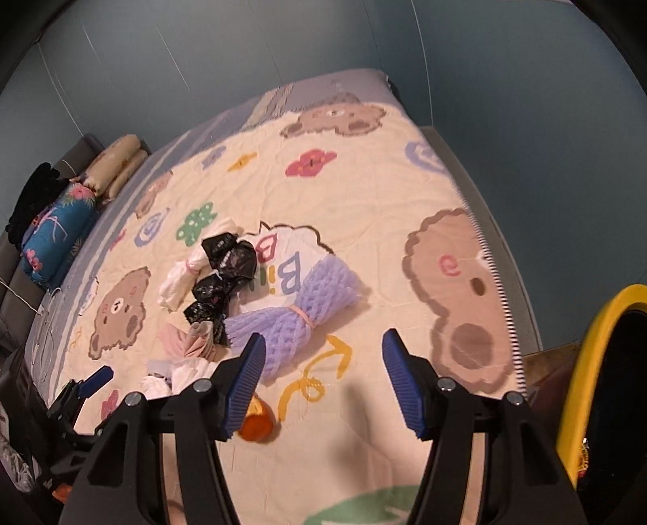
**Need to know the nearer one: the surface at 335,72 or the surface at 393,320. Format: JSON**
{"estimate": "surface at 393,320"}

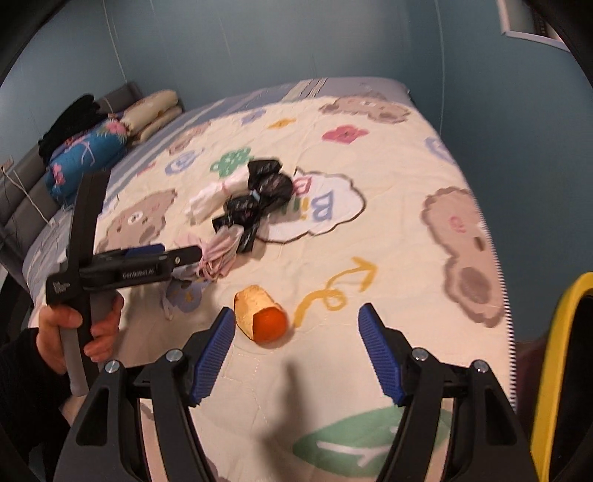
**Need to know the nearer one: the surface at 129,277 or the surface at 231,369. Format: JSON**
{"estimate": "surface at 129,277"}

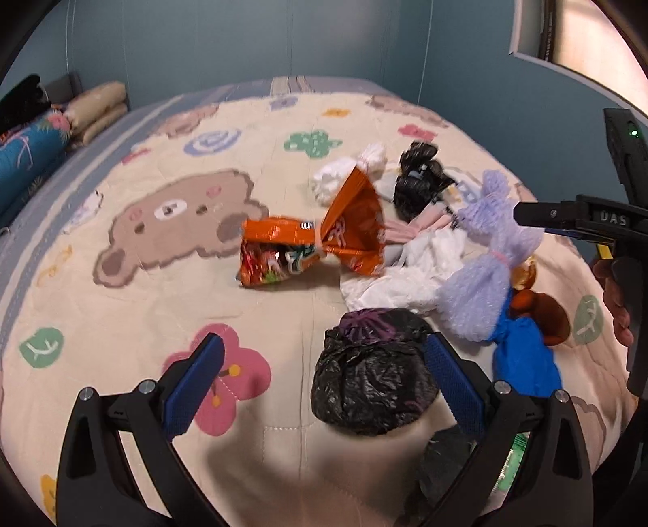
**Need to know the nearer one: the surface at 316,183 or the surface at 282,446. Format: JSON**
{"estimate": "surface at 282,446"}

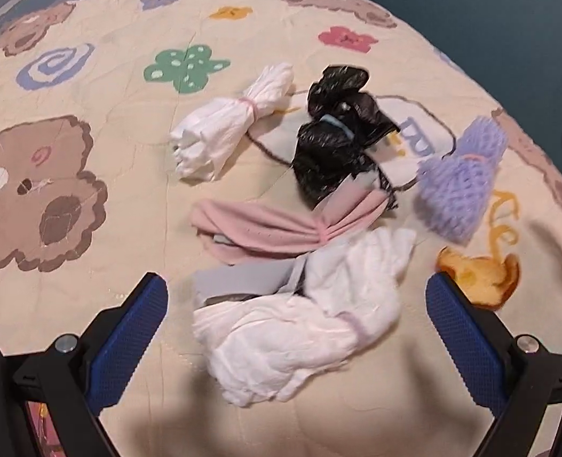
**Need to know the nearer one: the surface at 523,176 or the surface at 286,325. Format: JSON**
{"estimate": "surface at 286,325"}

